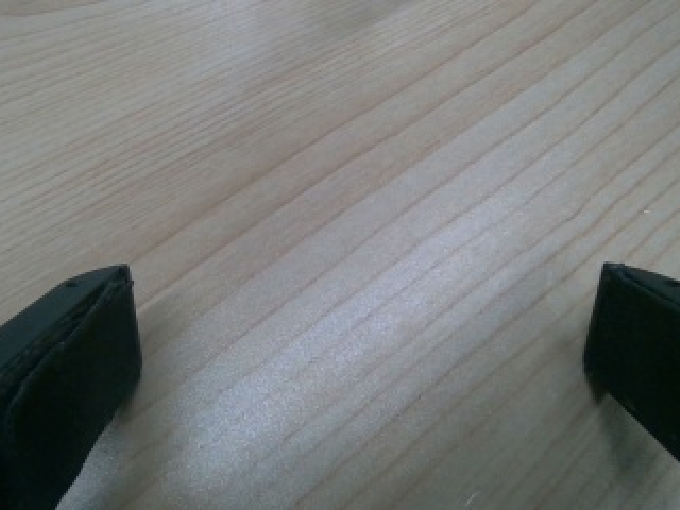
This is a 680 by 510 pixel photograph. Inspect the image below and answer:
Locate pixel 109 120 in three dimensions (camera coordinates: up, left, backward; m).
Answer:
(0.039, 0.066, -0.127)

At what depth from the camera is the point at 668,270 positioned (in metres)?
0.117

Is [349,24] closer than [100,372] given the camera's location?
No

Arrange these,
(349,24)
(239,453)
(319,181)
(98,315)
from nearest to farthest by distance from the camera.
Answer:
(98,315) < (239,453) < (319,181) < (349,24)

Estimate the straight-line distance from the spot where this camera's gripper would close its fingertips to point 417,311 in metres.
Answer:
0.017

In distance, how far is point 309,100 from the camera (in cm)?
13.4

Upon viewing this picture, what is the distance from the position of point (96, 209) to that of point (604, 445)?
0.129 meters

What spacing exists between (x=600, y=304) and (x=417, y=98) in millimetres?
78

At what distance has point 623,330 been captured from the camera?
8.3cm

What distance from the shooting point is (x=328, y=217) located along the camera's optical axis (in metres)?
0.118

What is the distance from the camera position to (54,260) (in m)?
0.108

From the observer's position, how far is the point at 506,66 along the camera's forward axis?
0.143 metres

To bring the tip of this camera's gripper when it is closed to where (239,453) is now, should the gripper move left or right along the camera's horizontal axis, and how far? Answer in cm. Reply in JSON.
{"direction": "left", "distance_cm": 2.3}

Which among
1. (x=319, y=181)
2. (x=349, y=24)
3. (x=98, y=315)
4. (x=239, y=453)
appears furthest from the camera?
(x=349, y=24)

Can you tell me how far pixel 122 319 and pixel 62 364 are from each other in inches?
0.61

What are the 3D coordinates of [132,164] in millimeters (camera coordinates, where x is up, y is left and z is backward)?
(24, 56, -121)

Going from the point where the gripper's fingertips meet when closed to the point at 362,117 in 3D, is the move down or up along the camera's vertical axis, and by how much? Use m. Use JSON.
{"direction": "up", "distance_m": 0.047}

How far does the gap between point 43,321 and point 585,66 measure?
158 mm

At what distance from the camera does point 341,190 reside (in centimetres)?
12.1

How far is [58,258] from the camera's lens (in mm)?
108

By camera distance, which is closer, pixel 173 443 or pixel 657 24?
pixel 173 443

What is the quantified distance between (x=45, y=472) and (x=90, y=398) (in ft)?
0.039

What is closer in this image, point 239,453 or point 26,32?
point 239,453

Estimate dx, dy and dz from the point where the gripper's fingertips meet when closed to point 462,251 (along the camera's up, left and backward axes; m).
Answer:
(0.008, -0.027, -0.002)

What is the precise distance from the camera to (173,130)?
127 mm

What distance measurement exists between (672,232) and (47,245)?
157 millimetres

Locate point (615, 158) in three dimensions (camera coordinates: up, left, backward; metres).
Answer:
(0.026, -0.075, -0.130)
